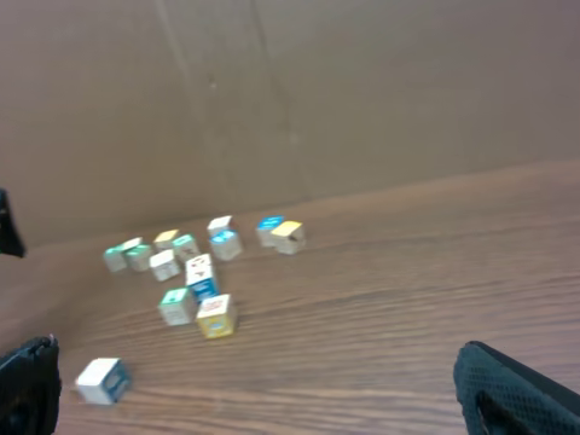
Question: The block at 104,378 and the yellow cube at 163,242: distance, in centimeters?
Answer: 26.8 cm

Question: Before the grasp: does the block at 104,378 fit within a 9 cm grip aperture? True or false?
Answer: True

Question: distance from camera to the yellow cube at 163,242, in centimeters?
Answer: 60.5 cm

